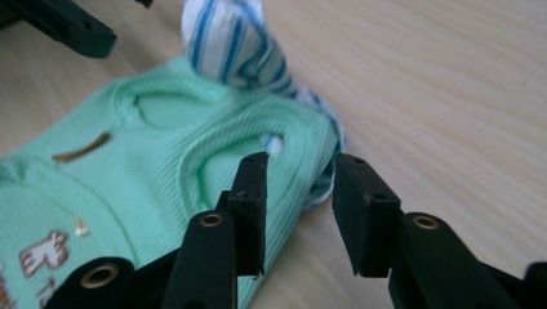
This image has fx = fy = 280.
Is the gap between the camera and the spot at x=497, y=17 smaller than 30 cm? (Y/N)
Y
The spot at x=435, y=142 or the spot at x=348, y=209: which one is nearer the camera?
The spot at x=348, y=209
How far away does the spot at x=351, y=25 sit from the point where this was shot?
21.8 cm
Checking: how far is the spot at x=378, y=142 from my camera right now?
16.9 cm
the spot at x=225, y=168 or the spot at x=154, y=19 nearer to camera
The spot at x=225, y=168
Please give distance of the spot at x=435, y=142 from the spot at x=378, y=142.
3.3 cm
